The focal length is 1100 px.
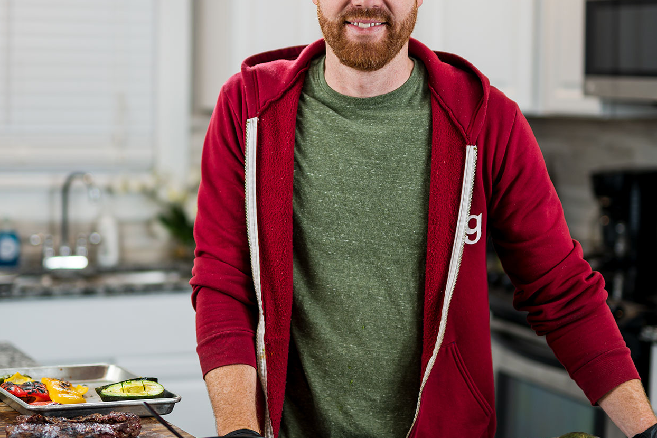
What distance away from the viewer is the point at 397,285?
1.84 metres

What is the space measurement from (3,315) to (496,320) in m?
1.58

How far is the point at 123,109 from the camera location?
413cm

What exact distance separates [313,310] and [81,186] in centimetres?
242

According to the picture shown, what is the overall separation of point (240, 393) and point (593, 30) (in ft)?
7.49

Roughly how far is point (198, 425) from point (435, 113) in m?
1.99

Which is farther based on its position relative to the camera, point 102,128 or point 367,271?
point 102,128

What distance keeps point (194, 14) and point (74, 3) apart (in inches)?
17.8

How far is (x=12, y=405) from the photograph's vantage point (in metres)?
1.63

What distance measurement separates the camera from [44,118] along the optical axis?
404 cm

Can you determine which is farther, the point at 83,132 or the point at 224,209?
the point at 83,132

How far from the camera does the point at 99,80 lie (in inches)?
161

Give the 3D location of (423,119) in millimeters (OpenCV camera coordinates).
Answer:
(163, -171, 1882)

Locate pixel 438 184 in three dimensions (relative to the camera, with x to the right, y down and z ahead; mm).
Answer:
(183, -57, 1833)

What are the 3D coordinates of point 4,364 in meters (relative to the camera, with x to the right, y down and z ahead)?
(-0.65, 0.29, 2.22)

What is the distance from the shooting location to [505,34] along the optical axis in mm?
3888

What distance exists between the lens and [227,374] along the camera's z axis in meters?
1.70

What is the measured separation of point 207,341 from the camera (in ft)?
5.68

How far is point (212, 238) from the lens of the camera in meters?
1.83

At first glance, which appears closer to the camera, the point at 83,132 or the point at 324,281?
the point at 324,281

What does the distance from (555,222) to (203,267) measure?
587 millimetres
